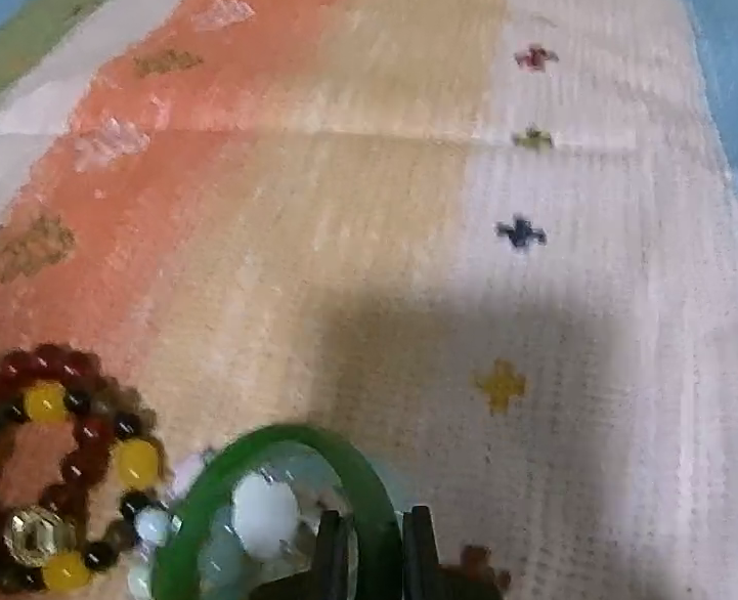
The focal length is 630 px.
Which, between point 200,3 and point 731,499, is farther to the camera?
point 200,3

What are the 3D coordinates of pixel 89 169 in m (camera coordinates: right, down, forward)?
(-0.129, -0.063, 0.268)

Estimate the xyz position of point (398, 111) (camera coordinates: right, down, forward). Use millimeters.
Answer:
(12, -81, 263)

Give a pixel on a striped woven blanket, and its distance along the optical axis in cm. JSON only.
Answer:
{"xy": [592, 225], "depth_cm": 20.9}

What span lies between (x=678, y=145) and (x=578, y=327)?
10.6 cm

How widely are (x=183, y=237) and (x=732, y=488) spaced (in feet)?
0.665

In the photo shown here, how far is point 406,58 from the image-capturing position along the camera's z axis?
29.0 cm

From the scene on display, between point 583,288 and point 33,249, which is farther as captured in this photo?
point 33,249

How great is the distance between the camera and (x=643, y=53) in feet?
0.912

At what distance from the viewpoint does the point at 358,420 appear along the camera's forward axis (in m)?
0.176

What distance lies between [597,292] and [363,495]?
0.367 feet

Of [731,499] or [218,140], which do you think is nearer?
[731,499]

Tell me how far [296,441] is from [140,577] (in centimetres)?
6.2

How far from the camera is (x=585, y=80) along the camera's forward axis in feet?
0.870

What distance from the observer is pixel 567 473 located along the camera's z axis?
0.158 meters

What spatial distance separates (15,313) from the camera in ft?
0.718

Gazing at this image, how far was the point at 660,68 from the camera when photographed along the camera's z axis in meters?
0.268

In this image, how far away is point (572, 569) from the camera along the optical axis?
14.1 centimetres
